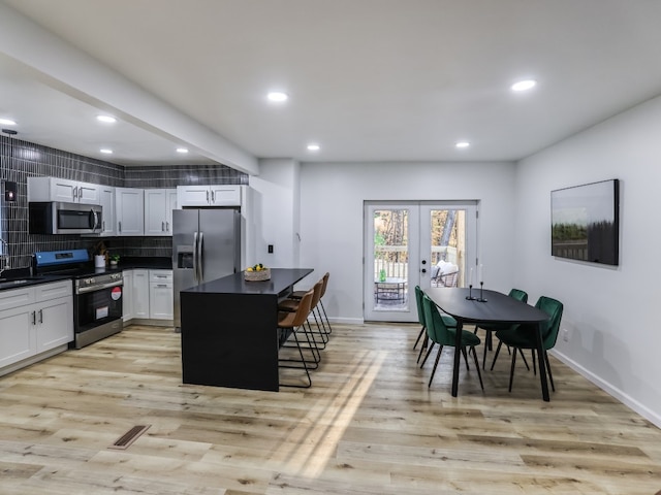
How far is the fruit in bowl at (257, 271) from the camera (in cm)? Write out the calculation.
Endpoints: (243, 272), (270, 272)
Real span: about 29.3 cm
Span in the image = 270 - 243 = 27 px
Focal length: about 360 px
Depth = focal length * real span / span in the image = 360 * 29.3 / 27 = 390.7 cm
